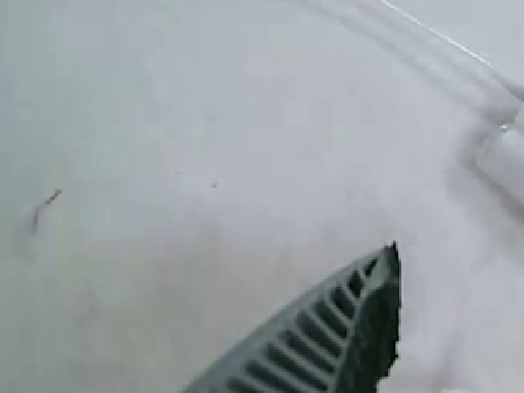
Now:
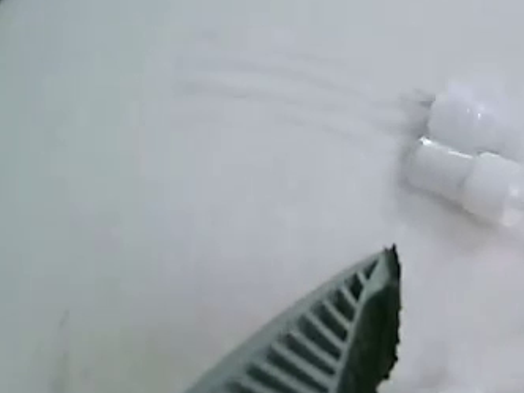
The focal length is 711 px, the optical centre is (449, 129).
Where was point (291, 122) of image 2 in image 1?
[370, 64]
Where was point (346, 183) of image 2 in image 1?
[412, 146]
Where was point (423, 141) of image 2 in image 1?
[506, 130]
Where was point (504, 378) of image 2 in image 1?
out of view
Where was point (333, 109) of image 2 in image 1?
[418, 67]
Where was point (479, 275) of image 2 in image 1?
out of view
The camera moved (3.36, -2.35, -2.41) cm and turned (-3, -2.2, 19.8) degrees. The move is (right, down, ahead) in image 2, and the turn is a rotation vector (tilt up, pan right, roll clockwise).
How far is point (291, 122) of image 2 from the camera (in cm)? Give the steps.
Same point in image 1: (370, 64)
Lens distortion: small
With the camera's turn undone = (370, 64) rotated by (3, 2.2, -19.8) degrees = (373, 53)
Disparity in x = 373 − 291 = 82 px
Pixels from centre = 373 − 449 = -76 px
Depth = (focal length × move right − pixels from centre × move ahead) ÷ disparity = (711 × 3.36 − (-76) × (-2.41)) ÷ 82 = (2388.96 − 183.16) ÷ 82 = 2205.8 ÷ 82 = 26.9 cm
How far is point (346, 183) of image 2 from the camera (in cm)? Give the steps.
Same point in image 1: (412, 146)
Lens distortion: small
With the camera's turn undone = (412, 146) rotated by (3, 2.2, -19.8) degrees = (440, 116)
Disparity in x = 440 − 346 = 94 px
Pixels from centre = 440 − 449 = -9 px
Depth = (focal length × move right − pixels from centre × move ahead) ÷ disparity = (711 × 3.36 − (-9) × (-2.41)) ÷ 94 = (2388.96 − 21.69) ÷ 94 = 2367.27 ÷ 94 = 25.2 cm
